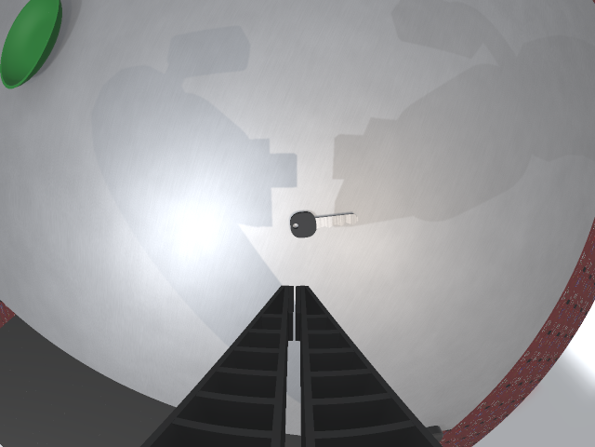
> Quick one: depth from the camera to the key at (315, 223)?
17.7 centimetres
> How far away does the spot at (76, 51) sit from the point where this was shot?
12.4 centimetres
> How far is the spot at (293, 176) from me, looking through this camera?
16.9 centimetres
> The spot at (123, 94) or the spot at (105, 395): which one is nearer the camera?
The spot at (123, 94)
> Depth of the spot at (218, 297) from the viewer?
19.4 centimetres
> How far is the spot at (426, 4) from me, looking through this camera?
13.2 centimetres
